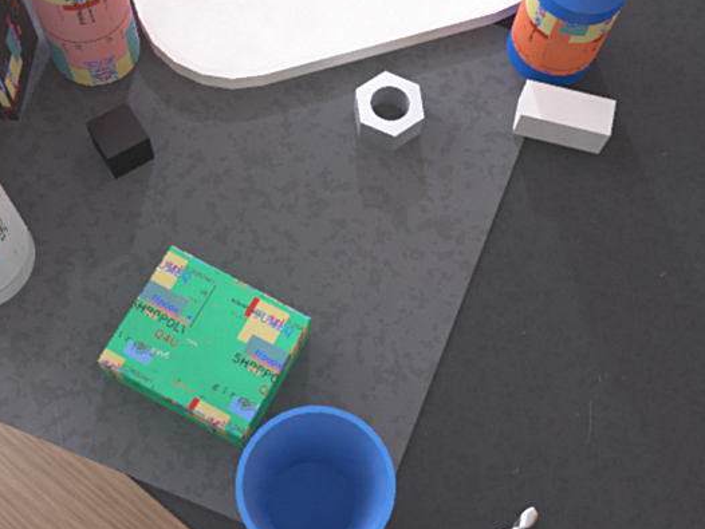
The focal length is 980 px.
the nut at column 394, row 95 depth value	0.612 m
the point at column 38, row 87 distance from viewpoint	0.609 m
estimated 3D distance, the nut at column 394, row 95 to the block at column 563, row 117	0.104 m
the point at column 556, row 94 distance from the point at column 501, row 331	0.151 m
foreground pick, the point at column 247, row 273 vs the point at column 256, row 510	the point at column 256, row 510
